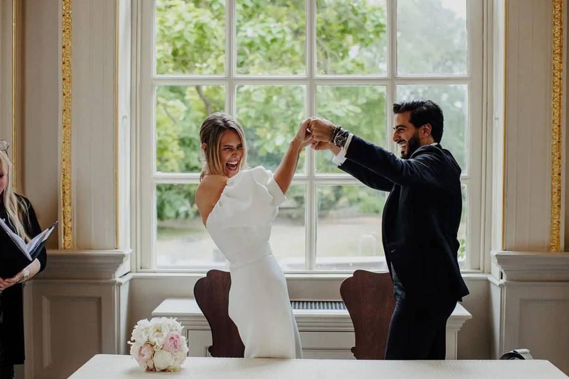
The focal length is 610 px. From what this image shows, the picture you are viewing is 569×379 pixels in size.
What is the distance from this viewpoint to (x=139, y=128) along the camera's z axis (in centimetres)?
346

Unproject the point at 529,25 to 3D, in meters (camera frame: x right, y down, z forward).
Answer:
(1.25, -0.84, 3.12)

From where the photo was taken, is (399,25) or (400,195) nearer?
(400,195)

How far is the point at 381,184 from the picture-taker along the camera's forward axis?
2815 mm

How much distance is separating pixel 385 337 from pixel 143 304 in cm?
134

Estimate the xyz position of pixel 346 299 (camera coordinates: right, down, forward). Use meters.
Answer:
(0.31, 0.55, 3.07)

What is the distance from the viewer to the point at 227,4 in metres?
3.42

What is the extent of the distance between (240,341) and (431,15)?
6.71 ft

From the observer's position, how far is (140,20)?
11.3 ft

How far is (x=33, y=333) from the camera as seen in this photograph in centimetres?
317

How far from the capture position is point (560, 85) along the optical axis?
3111 mm

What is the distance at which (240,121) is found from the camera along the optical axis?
3471 mm

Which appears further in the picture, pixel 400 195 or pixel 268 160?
pixel 268 160

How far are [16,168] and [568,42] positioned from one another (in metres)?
2.93

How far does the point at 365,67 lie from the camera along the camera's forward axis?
344cm

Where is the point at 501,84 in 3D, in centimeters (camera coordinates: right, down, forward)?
(113, -55, 319)

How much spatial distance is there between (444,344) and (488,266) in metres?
0.98

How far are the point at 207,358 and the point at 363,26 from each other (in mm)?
2056

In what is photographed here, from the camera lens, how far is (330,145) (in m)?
2.65

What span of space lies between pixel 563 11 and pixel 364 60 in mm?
1035

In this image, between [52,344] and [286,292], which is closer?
[286,292]
